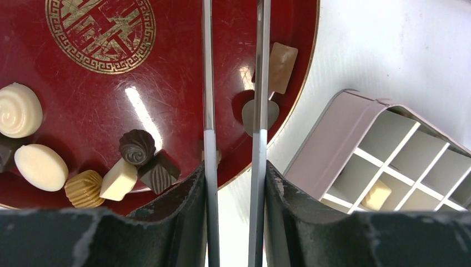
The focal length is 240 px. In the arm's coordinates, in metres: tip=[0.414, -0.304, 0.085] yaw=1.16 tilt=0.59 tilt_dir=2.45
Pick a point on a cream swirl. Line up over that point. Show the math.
Cream swirl: pixel (20, 105)
Going straight down, the gripper lands at: (222, 132)
Gap right in the image ~ -0.142 m
Gap up in the image ~ 0.032 m
Image right, in the arm's axes = (cos(yaw), sin(yaw)) = (cos(1.16), sin(1.16)) = (0.399, 0.917)
Image up, in the arm's axes = (-sin(yaw), cos(yaw)) = (-0.917, 0.399)
Move = gap right * image right + gap up * image up = -0.142 * (0.399, 0.917) + 0.032 * (-0.917, 0.399) = (-0.086, -0.117) m
Goal = tip + move = (0.414, -0.304) + (-0.086, -0.117) = (0.328, -0.421) m
Distance to move = sqrt((-0.086)**2 + (-0.117)**2) = 0.145 m
Already lined up (within 0.02 m)? 0.145 >= 0.02, so no
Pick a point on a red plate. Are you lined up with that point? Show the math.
Red plate: pixel (105, 55)
Going straight down, the gripper lands at: (222, 132)
Gap right in the image ~ -0.086 m
Gap up in the image ~ 0.064 m
Image right, in the arm's axes = (cos(yaw), sin(yaw)) = (cos(1.16), sin(1.16)) = (0.399, 0.917)
Image up, in the arm's axes = (-sin(yaw), cos(yaw)) = (-0.917, 0.399)
Move = gap right * image right + gap up * image up = -0.086 * (0.399, 0.917) + 0.064 * (-0.917, 0.399) = (-0.093, -0.053) m
Goal = tip + move = (0.414, -0.304) + (-0.093, -0.053) = (0.321, -0.357) m
Distance to move = sqrt((-0.093)**2 + (-0.053)**2) = 0.107 m
Lined up (within 0.02 m)? 0.107 >= 0.02, so no
